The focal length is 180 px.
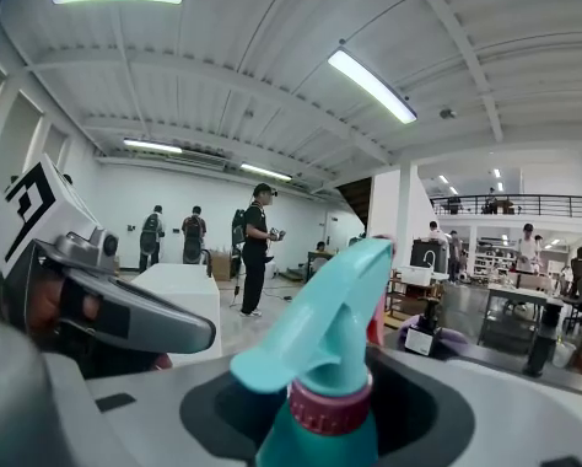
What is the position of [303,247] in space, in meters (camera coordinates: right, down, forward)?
(0.371, 0.411, 5.444)

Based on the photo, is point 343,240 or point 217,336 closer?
point 217,336

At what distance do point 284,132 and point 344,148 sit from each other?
1102 millimetres

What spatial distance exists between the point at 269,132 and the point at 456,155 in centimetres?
312.1

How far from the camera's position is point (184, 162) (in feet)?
13.615

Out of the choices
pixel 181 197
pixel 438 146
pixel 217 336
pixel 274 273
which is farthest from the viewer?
pixel 274 273

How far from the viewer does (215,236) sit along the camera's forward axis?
4.765 meters

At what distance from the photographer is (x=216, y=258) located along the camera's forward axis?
13.976ft

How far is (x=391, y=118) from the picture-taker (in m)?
2.231

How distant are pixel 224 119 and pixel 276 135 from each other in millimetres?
957

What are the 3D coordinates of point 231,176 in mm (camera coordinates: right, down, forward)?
(-1508, -1438, 4658)

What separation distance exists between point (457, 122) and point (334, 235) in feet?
14.236

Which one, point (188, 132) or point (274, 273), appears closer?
point (188, 132)

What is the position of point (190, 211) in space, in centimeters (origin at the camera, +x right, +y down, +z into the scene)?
(-251.2, -57.0, 455.0)

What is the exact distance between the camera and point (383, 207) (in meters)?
3.700

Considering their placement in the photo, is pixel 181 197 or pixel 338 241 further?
pixel 338 241

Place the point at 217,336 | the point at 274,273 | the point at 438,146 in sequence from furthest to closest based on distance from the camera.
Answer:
the point at 274,273, the point at 438,146, the point at 217,336

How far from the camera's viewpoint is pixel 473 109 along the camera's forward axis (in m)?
1.435

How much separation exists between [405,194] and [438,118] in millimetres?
1303

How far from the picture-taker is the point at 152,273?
1803 millimetres

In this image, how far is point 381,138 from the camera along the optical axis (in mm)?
2759

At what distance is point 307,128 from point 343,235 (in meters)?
3.646

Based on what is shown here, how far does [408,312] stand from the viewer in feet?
7.505
